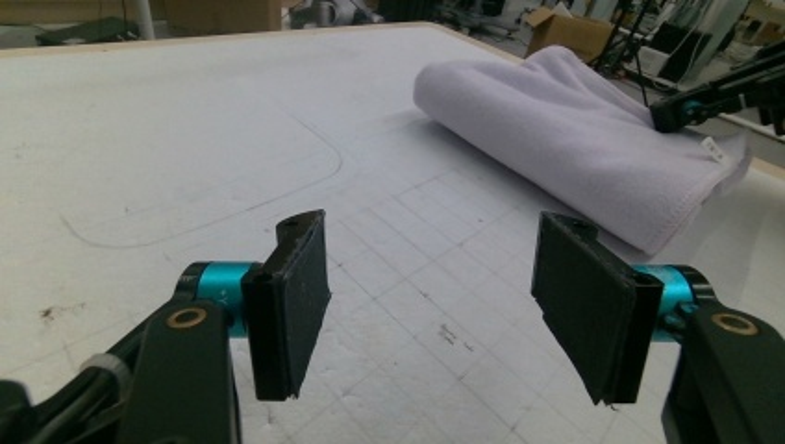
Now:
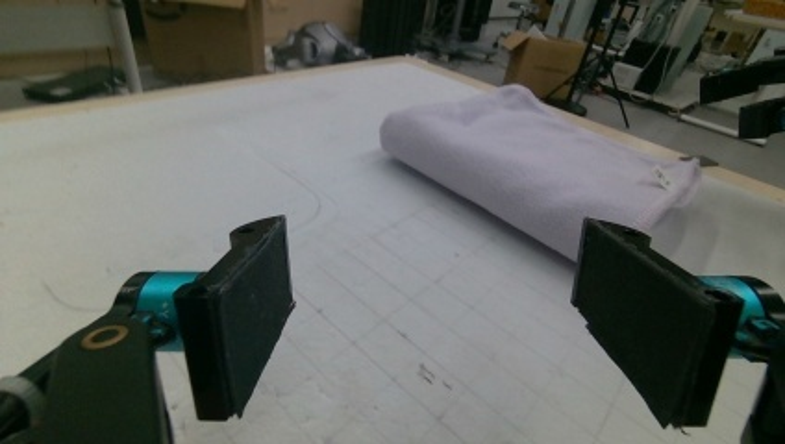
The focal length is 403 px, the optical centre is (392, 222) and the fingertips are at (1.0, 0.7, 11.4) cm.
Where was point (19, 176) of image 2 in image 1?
[36, 111]
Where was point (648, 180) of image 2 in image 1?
[698, 153]
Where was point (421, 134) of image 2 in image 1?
[463, 85]
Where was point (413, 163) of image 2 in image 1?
[448, 122]
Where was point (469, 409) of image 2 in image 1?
[490, 372]
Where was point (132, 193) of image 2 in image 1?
[150, 135]
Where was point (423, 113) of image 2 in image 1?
[463, 67]
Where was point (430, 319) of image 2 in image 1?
[452, 281]
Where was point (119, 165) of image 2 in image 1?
[136, 107]
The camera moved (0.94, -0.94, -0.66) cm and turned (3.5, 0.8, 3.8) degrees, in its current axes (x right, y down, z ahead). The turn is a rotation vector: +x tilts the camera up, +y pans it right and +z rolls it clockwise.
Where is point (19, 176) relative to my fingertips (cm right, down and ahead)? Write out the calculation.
Same point in image 1: (36, 111)
Lens distortion: small, but the point shifts too little to triangulate reliably
Estimated depth ≈ 24.0 cm
Right of the camera ≈ -22.5 cm
Down from the camera ≈ -2.7 cm
Offset = (right, down, depth) − fingertips = (-22.5, -2.7, 24.0) − (1.0, 0.7, 11.4) = (-23.5, -3.4, 12.6) cm
Between the fingers? no
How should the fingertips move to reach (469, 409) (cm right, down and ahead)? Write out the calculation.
Same point in image 1: (490, 372)
Lens distortion: small
Corrected for the turn = (490, 372) rotated by (-3.5, -0.8, -3.8) degrees = (497, 393)
Shift in x = 497 − 469 = 28 px
Pixels from centre = 497 − 392 = 105 px
Depth = (focal length × move right − pixels from centre × move ahead) / shift = (403 × 0.94 − 105 × (-0.66)) / 28 = (378.82 − (-69.3)) / 28 = 448.12 / 28 = 16.0 cm
Right of the camera = (x − centre x) × depth / focal length = (469 − 392) × 16.0 / 403 = 3.1 cm
Down from the camera = (y − centre y) × depth / focal length = (409 − 222) × 16.0 / 403 = 7.4 cm
Offset = (right, down, depth) − fingertips = (3.1, 7.4, 16.0) − (1.0, 0.7, 11.4) = (2.1, 6.7, 4.6) cm
Between the fingers? no
